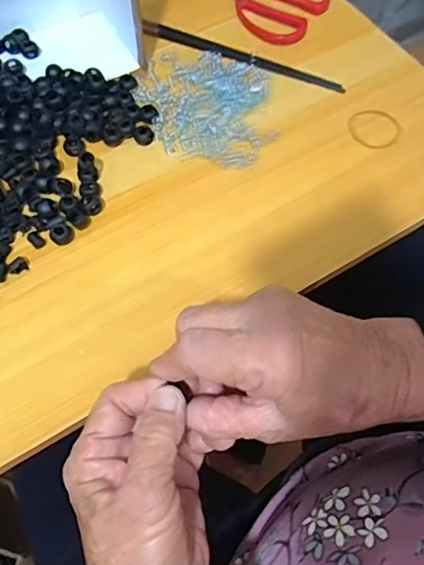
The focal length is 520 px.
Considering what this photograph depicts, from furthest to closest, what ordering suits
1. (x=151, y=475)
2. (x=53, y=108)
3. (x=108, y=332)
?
(x=53, y=108) → (x=108, y=332) → (x=151, y=475)

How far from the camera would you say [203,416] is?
0.283 m

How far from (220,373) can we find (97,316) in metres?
0.172

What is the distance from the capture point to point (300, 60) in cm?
52.9

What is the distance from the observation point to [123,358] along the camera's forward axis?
1.260 feet

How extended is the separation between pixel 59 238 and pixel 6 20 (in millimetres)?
257

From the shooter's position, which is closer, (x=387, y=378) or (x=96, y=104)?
(x=387, y=378)

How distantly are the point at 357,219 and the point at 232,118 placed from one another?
5.90 inches

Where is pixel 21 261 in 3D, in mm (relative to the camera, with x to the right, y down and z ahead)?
(-151, -17, 418)

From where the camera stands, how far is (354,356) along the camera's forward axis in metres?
0.271

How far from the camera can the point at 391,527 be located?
0.289 m

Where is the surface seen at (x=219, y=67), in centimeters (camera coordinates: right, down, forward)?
(0.7, -21.2, 51.7)

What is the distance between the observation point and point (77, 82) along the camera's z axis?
1.597 feet

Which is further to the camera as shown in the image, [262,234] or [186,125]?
[186,125]

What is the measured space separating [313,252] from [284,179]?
0.248ft

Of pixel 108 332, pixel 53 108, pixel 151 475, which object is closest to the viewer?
pixel 151 475

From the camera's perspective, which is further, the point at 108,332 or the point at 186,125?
the point at 186,125

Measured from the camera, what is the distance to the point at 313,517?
31.8cm

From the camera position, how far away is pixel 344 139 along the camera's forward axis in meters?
0.484

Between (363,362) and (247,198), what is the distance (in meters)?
0.214

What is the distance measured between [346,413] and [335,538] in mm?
88

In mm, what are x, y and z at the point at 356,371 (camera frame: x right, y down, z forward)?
(74, 46, 269)

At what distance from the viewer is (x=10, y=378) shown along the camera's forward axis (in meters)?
0.381
